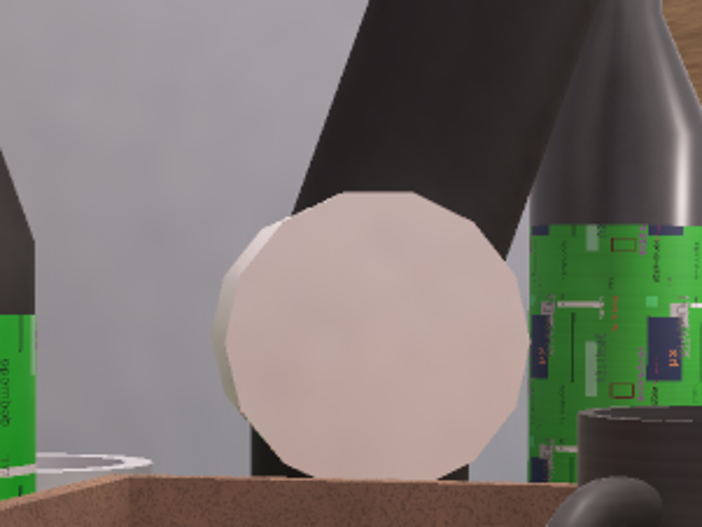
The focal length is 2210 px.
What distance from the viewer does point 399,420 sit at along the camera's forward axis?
70.3 centimetres

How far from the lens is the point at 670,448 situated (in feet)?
1.450

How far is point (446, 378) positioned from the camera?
0.705 m

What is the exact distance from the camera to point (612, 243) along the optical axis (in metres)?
0.869

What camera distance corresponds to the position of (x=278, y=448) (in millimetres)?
699
